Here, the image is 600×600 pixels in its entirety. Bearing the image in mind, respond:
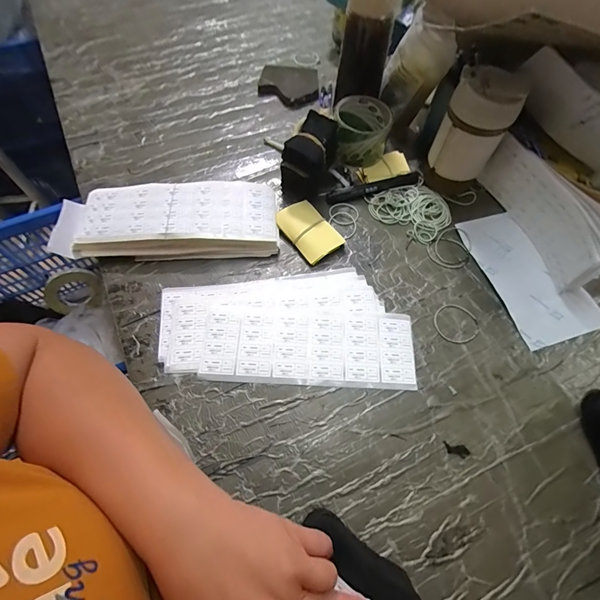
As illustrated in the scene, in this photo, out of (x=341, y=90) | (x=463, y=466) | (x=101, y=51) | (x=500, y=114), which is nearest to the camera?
(x=463, y=466)

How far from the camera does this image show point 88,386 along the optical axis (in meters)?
0.290

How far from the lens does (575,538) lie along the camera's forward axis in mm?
349

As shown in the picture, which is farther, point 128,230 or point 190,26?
point 190,26

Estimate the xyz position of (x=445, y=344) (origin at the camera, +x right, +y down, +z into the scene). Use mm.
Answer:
(181, 55, 438)

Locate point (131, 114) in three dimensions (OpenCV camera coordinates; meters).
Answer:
(-0.289, -0.318, 0.604)

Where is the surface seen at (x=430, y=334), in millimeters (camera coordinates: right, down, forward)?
(164, 44, 443)

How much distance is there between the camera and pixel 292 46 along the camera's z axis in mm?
706

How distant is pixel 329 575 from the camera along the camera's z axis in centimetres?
26.4

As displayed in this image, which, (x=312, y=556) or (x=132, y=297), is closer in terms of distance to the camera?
(x=312, y=556)

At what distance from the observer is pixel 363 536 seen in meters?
0.345

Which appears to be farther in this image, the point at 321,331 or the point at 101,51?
the point at 101,51

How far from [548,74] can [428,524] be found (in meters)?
0.525

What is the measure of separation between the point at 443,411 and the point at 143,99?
2.250ft

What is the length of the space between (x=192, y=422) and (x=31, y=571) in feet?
0.657

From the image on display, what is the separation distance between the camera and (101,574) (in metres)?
0.212

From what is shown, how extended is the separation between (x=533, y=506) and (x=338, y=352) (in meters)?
0.252

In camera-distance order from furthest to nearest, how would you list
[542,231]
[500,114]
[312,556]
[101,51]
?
[101,51] → [542,231] → [500,114] → [312,556]

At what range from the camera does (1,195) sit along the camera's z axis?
1241 mm

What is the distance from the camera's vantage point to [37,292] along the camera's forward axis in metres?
0.874

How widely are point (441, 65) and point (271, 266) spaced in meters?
0.359

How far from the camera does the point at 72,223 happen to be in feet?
1.520

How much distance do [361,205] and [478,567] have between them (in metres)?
0.454
